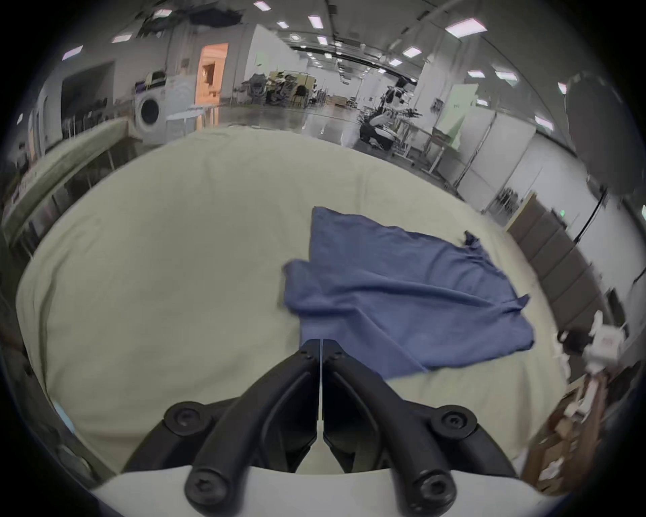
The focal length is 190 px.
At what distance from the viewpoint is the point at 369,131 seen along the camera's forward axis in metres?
3.140

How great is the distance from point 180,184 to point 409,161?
12.941 feet

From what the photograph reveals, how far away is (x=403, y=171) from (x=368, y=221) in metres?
0.648

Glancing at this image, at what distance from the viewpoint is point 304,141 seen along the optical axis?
0.728 metres

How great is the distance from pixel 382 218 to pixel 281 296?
0.307 m

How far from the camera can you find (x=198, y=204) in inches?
11.85

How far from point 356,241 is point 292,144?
21.85 inches

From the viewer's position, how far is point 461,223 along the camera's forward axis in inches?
24.37

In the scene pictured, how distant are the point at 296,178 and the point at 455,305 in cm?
44.8

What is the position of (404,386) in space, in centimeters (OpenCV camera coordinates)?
(10.0, 15.6, 18.7)

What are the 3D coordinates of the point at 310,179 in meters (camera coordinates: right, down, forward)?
(-0.032, -0.207, 0.465)

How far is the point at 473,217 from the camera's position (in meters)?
0.767

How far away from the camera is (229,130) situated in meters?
0.668

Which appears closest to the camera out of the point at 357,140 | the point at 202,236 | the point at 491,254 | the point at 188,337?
the point at 188,337

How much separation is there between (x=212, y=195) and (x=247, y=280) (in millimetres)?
223

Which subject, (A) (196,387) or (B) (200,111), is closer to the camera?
(A) (196,387)

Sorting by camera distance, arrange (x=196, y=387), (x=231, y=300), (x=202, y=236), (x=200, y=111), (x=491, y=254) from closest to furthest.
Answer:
(x=196, y=387) < (x=231, y=300) < (x=202, y=236) < (x=491, y=254) < (x=200, y=111)

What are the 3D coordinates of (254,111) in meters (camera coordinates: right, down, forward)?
(-1.719, -3.704, 3.635)

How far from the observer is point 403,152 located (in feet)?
11.035

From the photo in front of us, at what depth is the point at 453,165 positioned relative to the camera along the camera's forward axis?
2.939 meters

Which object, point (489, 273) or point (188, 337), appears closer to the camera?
point (188, 337)

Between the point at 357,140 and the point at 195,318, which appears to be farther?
the point at 357,140

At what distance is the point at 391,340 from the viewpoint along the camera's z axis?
0.696 ft
